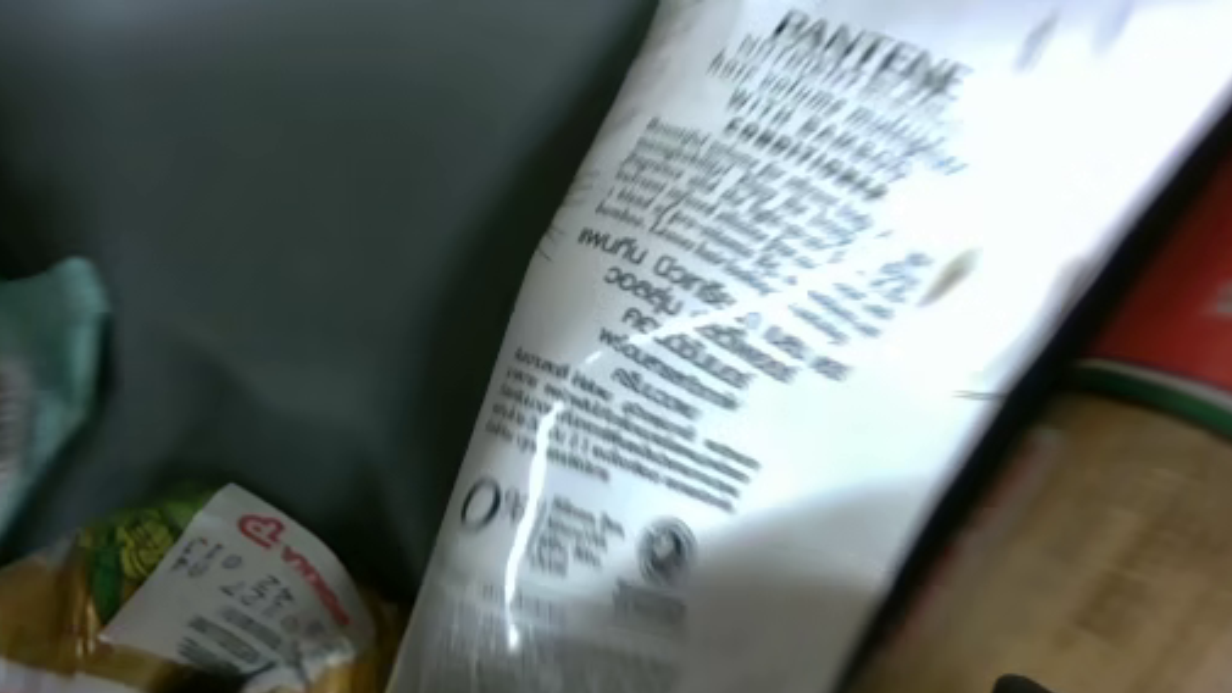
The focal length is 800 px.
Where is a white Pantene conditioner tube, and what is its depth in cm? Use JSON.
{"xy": [877, 169], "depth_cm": 9.0}
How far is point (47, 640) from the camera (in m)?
0.10
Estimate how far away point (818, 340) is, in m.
0.09
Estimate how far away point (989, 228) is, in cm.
9.1
